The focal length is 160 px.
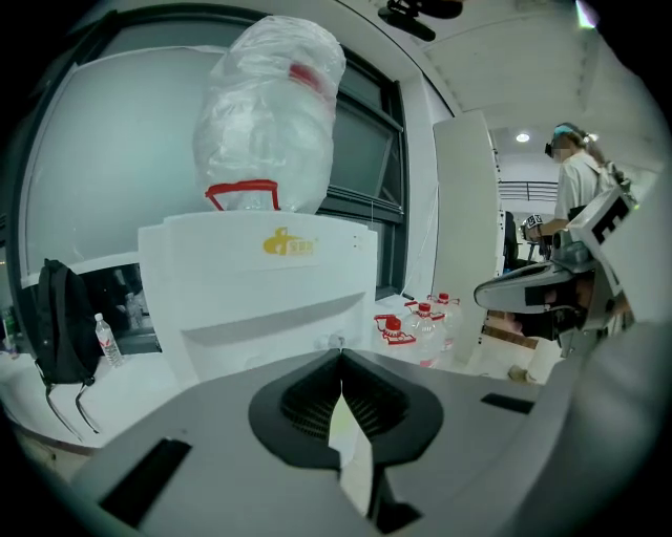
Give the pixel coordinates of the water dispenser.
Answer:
(263, 303)

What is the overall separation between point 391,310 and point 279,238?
3.399 ft

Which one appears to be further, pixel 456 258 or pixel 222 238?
pixel 456 258

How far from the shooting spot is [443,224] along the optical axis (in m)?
1.013

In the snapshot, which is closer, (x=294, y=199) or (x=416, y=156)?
(x=294, y=199)

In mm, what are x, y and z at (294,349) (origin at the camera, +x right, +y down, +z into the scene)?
(-65, 121, 218)

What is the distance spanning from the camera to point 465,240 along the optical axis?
0.901 meters

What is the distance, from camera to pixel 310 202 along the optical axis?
0.794ft

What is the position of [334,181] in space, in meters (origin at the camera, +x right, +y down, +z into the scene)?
(-0.022, -0.576, 0.965)

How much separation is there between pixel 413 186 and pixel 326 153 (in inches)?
49.19

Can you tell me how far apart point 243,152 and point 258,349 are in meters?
0.243

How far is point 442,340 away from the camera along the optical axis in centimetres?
75.7

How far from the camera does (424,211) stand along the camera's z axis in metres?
1.114

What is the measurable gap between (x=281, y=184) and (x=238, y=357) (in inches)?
8.95

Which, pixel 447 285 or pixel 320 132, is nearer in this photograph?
pixel 320 132

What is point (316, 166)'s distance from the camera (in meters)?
0.202

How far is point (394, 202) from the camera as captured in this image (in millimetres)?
1275

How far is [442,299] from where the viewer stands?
0.937 m
